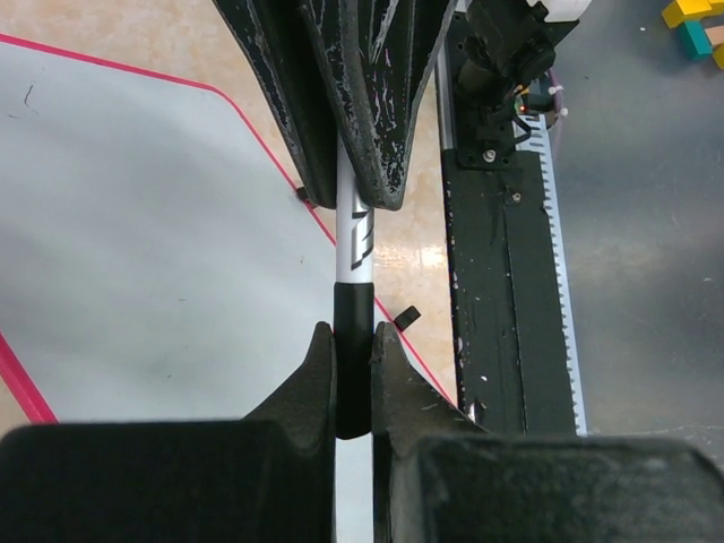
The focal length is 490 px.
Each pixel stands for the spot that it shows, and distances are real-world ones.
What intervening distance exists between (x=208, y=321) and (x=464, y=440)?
26.6 centimetres

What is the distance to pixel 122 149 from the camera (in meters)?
0.289

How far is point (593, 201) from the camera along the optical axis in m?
0.554

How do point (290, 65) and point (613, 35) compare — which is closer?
point (290, 65)

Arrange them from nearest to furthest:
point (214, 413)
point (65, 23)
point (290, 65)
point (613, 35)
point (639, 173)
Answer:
point (290, 65) → point (214, 413) → point (65, 23) → point (639, 173) → point (613, 35)

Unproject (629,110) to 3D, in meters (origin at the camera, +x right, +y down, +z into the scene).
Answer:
(0.332, -0.200, 0.603)

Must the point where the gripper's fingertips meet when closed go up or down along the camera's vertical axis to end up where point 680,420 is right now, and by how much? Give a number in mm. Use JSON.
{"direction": "down", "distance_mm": 136}

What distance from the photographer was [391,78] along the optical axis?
0.366 feet

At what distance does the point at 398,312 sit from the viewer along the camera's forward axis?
1.548ft

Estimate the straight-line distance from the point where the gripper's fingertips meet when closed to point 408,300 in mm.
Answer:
332

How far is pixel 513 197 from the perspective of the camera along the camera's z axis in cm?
52.9

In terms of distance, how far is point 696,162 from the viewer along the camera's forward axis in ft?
1.989

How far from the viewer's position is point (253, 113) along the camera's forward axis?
0.489 m

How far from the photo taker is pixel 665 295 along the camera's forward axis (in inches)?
21.42

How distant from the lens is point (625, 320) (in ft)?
1.716

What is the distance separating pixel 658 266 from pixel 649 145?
0.512 ft

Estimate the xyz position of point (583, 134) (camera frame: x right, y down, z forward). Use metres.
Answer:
(0.262, -0.163, 0.576)

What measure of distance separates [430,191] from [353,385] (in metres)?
0.439

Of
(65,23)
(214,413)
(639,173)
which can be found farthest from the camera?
(639,173)

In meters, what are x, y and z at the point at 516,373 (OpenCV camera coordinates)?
(0.152, 0.101, 0.481)

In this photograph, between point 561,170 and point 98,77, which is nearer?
point 98,77

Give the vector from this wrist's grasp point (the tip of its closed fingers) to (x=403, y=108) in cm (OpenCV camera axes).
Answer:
(1.0, -5.8, -3.2)

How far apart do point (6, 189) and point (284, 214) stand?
209mm

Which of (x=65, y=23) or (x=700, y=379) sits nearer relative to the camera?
(x=65, y=23)

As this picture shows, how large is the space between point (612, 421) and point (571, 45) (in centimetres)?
44.9

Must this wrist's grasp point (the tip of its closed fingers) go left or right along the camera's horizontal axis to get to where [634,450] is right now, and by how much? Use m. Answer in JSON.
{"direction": "right", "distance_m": 0.019}
